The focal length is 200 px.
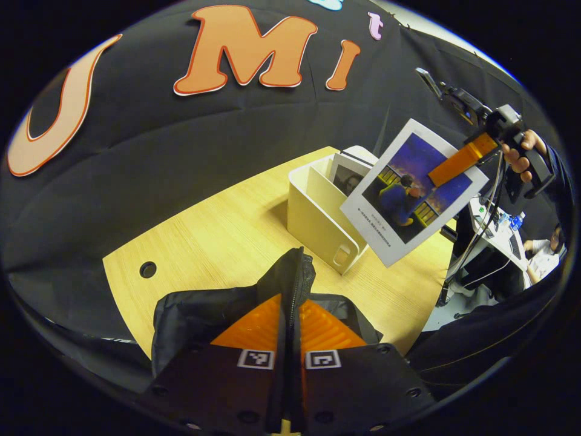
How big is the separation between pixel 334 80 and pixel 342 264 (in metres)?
0.745

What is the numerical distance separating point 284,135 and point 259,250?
1.556 feet

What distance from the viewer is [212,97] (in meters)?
0.352

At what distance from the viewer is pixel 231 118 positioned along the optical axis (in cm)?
44.7

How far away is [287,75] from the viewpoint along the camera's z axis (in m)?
0.423

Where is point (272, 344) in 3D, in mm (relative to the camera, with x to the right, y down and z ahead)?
(-8, 69, 74)

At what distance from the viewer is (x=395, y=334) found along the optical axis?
357 millimetres

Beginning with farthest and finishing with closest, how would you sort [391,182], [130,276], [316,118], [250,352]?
[316,118] > [130,276] > [391,182] > [250,352]

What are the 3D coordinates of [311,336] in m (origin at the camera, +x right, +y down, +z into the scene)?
(0.012, 0.071, 0.084)

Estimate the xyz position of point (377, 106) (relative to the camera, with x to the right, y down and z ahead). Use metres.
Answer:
(0.540, -0.779, 0.915)

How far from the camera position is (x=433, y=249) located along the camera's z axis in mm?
569

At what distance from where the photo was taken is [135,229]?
0.472 metres

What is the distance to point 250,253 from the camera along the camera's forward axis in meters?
0.511

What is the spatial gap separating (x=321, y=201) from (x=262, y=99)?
1.259 feet

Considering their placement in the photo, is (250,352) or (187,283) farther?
(187,283)

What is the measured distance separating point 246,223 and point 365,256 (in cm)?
37.9

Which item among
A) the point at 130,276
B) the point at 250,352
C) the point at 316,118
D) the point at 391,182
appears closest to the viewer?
the point at 250,352

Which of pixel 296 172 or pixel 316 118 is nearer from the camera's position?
pixel 296 172

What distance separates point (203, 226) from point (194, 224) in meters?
0.033

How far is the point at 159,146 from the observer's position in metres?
0.361

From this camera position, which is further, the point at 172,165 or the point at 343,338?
the point at 172,165

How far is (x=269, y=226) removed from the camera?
1.924 ft

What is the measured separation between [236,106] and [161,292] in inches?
23.31
